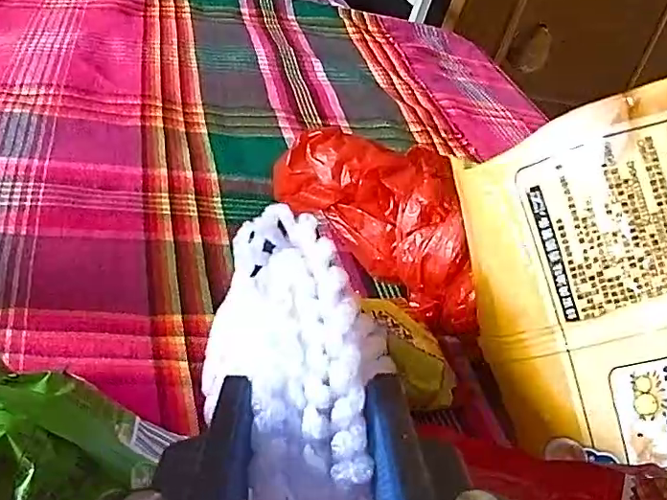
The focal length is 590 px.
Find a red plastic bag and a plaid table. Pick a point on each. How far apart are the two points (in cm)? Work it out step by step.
Red plastic bag: at (373, 204), depth ~ 19.1 cm
Plaid table: at (85, 118), depth ~ 24.7 cm
Gap across the image ~ 12.8 cm
Depth gap = 24.7 - 19.1 = 5.6 cm
Total distance = sqrt(gap across the image**2 + depth gap**2) = sqrt(12.8**2 + 5.6**2) = 14.0 cm
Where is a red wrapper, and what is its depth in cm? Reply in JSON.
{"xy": [545, 491], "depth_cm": 13.3}
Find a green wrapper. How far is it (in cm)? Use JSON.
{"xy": [9, 443], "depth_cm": 10.2}
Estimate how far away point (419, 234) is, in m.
0.183
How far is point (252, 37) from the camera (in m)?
0.353
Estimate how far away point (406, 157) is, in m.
0.200
